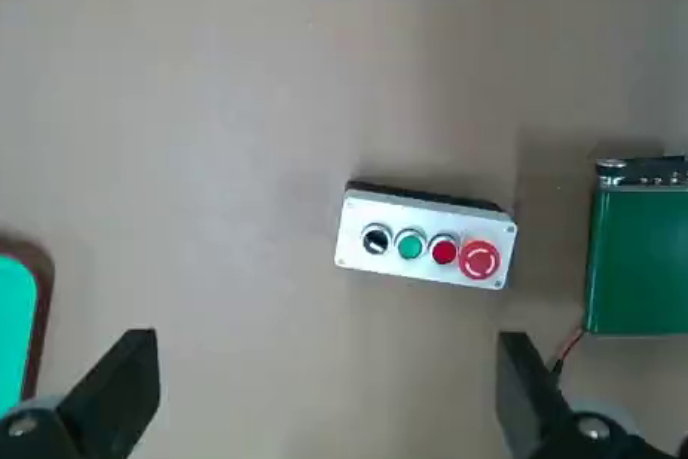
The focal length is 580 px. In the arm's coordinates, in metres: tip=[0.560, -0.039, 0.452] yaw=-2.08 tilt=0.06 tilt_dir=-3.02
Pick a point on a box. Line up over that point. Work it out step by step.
Box: at (425, 242)
Going straight down, the gripper lands at: (346, 126)
Error right in the picture ≈ 0.076 m
Error up in the picture ≈ -0.103 m
Picture right, in the arm's axes = (cos(yaw), sin(yaw)) = (cos(-2.08), sin(-2.08)) = (-0.487, -0.873)
Picture up, in the arm's axes = (-sin(yaw), cos(yaw)) = (0.873, -0.487)
Move = error right * picture right + error up * picture up = 0.076 * (-0.487, -0.873) + (-0.103) * (0.873, -0.487) = (-0.127, -0.016) m
New position = tip + move = (0.560, -0.039) + (-0.127, -0.016) = (0.433, -0.055) m
Length of the move = sqrt((-0.127)^2 + (-0.016)^2) = 0.128 m
Lined up before the move (within 0.02 m)? 0.128 >= 0.02, so no
